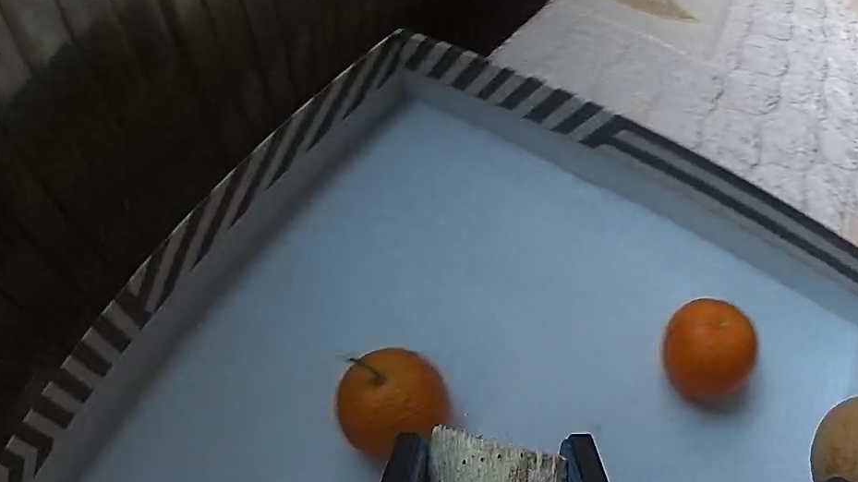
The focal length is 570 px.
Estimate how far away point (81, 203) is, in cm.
20.1
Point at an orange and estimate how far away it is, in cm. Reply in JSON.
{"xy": [710, 345], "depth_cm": 16.3}
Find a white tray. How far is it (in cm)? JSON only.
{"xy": [485, 221], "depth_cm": 21.1}
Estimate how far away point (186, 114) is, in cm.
23.9
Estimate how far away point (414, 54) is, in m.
0.21
